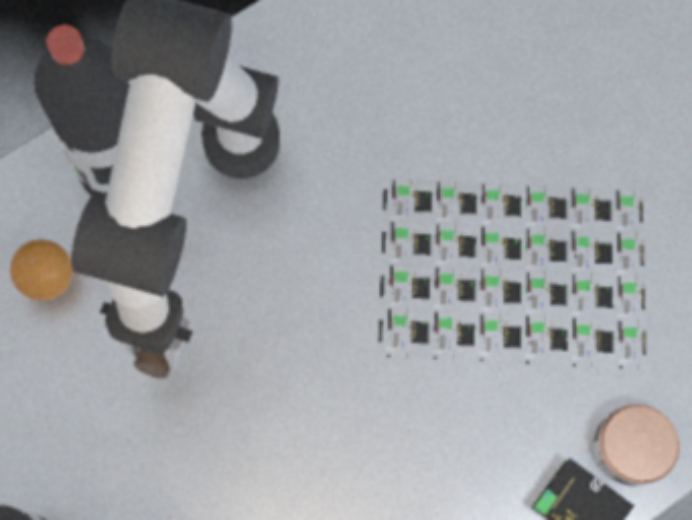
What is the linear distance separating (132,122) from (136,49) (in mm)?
57

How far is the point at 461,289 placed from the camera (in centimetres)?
130.7

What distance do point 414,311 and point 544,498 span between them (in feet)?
0.808

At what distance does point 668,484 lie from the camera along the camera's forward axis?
1254mm

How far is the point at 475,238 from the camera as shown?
132.5cm

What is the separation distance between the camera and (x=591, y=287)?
51.73 inches

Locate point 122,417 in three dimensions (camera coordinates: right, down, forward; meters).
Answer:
(-0.243, 0.171, 1.250)

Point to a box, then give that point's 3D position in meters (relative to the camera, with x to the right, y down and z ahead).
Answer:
(583, 506), at (0.248, 0.258, 1.216)

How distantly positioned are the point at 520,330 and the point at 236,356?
0.317 m

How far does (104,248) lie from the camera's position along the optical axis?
897mm

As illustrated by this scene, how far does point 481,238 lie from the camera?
132.5cm

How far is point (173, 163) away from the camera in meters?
0.897

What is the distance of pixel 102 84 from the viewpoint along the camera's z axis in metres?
1.083

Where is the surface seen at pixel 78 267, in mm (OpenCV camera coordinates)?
(-212, 6, 911)

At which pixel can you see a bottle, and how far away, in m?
[82,104], 1.084 m
